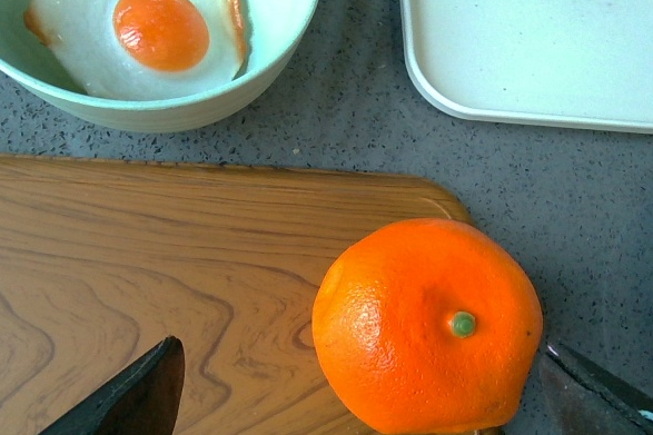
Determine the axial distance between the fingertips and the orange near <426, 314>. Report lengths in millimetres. Roughly 26 millimetres
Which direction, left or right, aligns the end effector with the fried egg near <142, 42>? Left
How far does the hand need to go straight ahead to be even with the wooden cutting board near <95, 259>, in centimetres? Roughly 7.4 centimetres
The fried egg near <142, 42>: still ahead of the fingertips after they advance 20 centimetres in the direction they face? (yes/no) No
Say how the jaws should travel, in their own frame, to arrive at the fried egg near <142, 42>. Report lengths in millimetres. Left: 81 millimetres; up: 56 millimetres; forward: 124 millimetres
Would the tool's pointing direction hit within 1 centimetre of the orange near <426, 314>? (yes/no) No
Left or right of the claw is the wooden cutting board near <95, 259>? Left
